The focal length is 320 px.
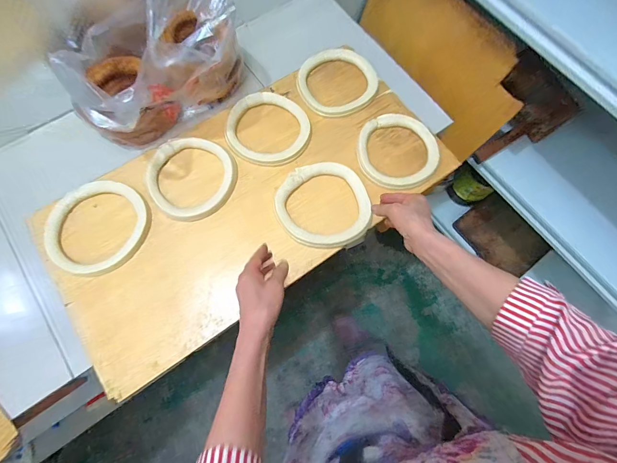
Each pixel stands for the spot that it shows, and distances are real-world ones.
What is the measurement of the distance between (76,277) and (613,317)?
152.7 centimetres

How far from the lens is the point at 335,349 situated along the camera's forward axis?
1.312 metres

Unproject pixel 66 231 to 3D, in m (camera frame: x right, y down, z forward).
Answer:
(-0.472, 0.000, 0.623)

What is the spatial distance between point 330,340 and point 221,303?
83.3cm

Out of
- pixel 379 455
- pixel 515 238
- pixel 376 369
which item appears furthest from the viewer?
pixel 515 238

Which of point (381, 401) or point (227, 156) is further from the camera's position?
point (227, 156)

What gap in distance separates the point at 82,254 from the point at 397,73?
0.798 metres

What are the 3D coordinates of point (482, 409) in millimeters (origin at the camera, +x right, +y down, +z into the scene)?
(673, 686, 1234)

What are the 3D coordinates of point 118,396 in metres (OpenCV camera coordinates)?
(-0.323, 0.280, 0.542)

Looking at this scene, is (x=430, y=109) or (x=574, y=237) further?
(x=574, y=237)

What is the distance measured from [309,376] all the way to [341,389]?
61.5cm

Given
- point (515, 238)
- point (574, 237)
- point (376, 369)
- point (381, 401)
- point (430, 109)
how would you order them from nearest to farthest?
point (381, 401), point (376, 369), point (430, 109), point (574, 237), point (515, 238)

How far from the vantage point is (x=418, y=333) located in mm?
1351

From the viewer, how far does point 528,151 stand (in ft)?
3.350

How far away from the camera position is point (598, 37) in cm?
63.5

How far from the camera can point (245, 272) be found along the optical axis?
44.2cm

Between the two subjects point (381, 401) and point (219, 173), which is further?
point (219, 173)

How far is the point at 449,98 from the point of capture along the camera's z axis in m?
1.028

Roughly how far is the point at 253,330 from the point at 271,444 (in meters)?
1.010

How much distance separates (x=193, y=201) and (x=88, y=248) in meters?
0.213

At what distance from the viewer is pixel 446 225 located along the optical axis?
142.0cm

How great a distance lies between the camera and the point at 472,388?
4.157 ft

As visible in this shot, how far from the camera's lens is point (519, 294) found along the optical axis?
13.95 inches
